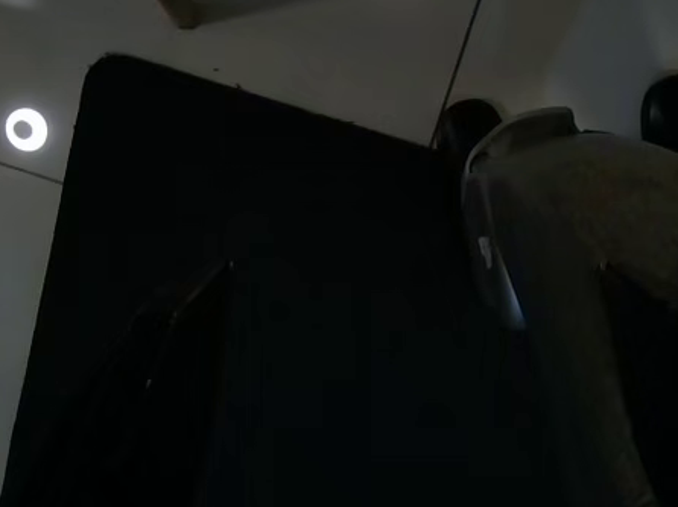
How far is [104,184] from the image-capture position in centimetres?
61.8

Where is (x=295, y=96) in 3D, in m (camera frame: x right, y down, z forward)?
(-0.042, -0.152, 0.588)

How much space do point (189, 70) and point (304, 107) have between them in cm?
11.7

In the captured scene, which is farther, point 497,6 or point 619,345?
point 497,6

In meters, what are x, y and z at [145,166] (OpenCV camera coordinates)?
(-0.191, -0.086, 0.610)

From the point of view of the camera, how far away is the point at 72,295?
2.127 ft

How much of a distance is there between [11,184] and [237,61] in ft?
0.885

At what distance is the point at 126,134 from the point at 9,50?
0.474 ft

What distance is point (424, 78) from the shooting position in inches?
22.77

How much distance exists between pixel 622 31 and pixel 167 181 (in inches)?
18.20

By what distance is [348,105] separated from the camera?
1.926ft

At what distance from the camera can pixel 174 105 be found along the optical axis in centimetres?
59.5

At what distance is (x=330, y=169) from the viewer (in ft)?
1.954

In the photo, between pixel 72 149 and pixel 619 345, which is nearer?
pixel 619 345

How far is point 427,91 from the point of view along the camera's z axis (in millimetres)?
581

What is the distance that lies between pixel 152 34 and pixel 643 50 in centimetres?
47.1

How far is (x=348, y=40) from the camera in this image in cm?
57.5

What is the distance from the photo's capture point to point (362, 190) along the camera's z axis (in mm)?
598

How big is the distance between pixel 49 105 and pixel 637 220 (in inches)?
23.98

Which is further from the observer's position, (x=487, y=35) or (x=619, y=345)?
(x=487, y=35)

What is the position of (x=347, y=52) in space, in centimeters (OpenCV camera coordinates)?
(0.8, -19.4, 57.8)
